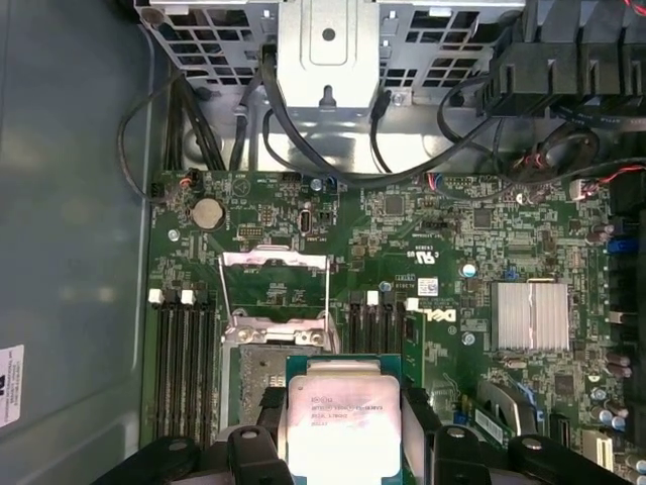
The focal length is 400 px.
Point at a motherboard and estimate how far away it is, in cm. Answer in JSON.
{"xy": [480, 290], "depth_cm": 25.8}
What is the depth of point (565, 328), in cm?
24.5
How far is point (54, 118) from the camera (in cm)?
17.1
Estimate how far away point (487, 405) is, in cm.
22.0
